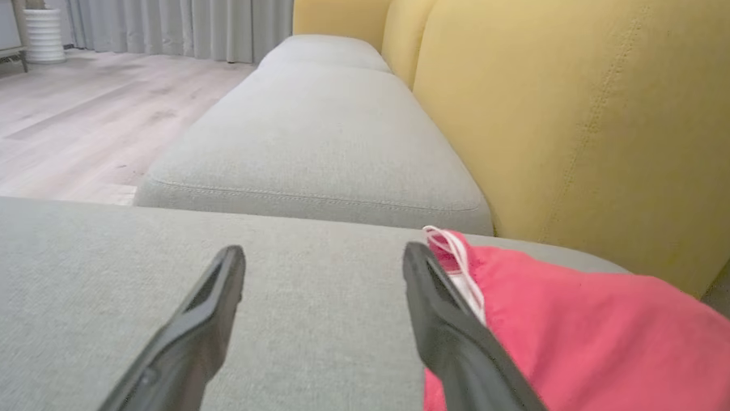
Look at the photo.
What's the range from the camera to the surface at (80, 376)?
Around 20.5 cm.
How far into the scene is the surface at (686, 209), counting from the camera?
Around 55.5 cm.
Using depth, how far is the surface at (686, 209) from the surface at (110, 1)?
Around 419.8 cm.
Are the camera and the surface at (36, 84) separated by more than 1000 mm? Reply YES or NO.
YES.
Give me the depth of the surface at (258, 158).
Around 61.2 cm.
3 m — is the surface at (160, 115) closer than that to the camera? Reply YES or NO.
YES.
